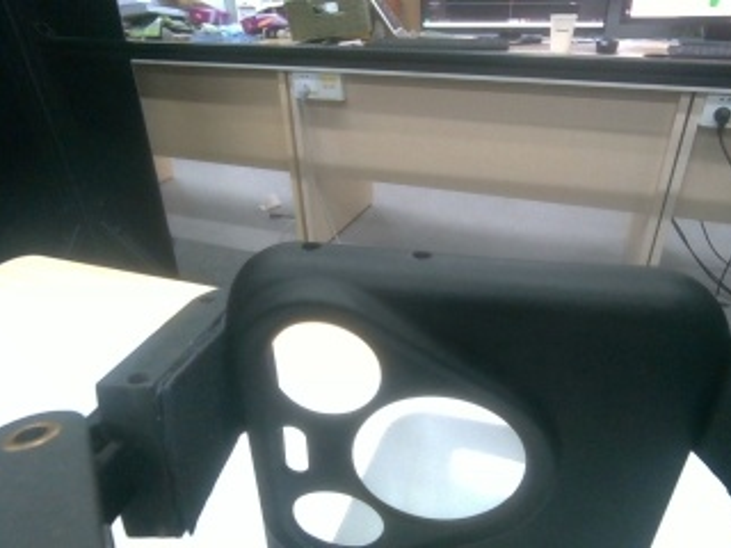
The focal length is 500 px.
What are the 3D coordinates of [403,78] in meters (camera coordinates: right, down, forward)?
(0.116, -0.589, 1.490)

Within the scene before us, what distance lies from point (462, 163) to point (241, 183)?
1.430 metres

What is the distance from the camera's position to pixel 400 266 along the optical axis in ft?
0.254

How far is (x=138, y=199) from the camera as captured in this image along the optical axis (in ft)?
4.750

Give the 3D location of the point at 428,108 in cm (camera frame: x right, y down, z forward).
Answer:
(19.4, -50.7, 150.9)

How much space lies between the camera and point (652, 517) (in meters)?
0.082

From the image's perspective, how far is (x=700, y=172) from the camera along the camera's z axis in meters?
1.281

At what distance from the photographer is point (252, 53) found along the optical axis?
1.169m

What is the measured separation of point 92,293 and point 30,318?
72 mm

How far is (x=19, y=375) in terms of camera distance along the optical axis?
1.335ft

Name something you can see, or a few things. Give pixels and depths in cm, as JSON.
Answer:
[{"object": "black phone case", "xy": [496, 343], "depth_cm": 7.5}]

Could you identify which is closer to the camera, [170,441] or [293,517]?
[170,441]

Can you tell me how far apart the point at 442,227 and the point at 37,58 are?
1433 millimetres

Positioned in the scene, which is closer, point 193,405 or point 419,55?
point 193,405

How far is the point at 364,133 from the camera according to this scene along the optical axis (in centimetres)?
162.2

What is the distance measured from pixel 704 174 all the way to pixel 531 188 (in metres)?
0.478

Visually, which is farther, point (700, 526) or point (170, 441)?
point (700, 526)

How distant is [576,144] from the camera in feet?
4.616
